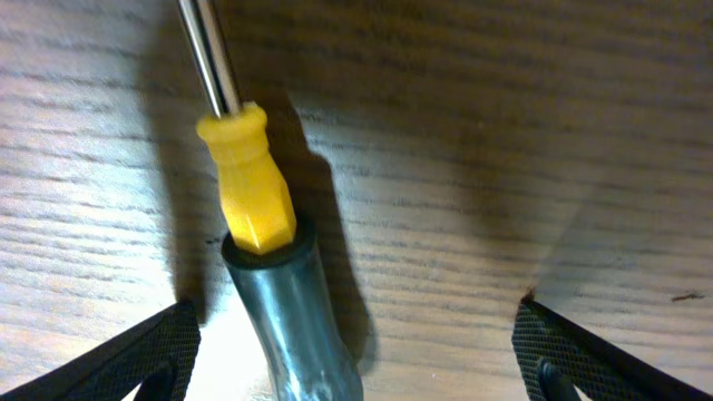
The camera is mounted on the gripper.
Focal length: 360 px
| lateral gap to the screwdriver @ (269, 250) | 14 millimeters to the left |
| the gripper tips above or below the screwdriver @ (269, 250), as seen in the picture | below |
